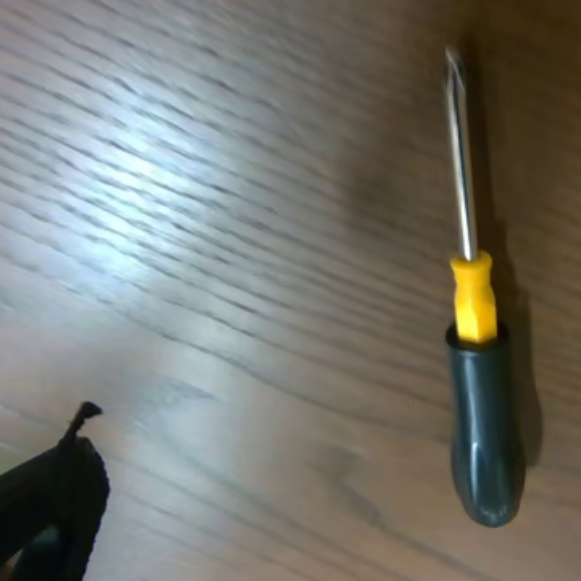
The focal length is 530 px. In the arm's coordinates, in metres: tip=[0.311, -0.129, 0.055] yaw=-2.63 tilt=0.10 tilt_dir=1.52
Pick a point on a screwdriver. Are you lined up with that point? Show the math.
Screwdriver: at (486, 438)
Where the gripper would land: (364, 293)
Error right in the image ≈ 0.037 m
Error up in the image ≈ -0.037 m
Image right, in the arm's axes = (cos(yaw), sin(yaw)) = (cos(-2.63), sin(-2.63)) = (-0.872, -0.490)
Image up, in the arm's axes = (-sin(yaw), cos(yaw)) = (0.490, -0.872)
Move = error right * image right + error up * image up = 0.037 * (-0.872, -0.490) + (-0.037) * (0.490, -0.872) = (-0.050, 0.014) m
Target = tip + move = (0.311, -0.129) + (-0.050, 0.014) = (0.261, -0.115) m
Distance to move = sqrt((-0.050)^2 + 0.014^2) = 0.052 m
Lined up (within 0.02 m)? 0.052 >= 0.02, so no
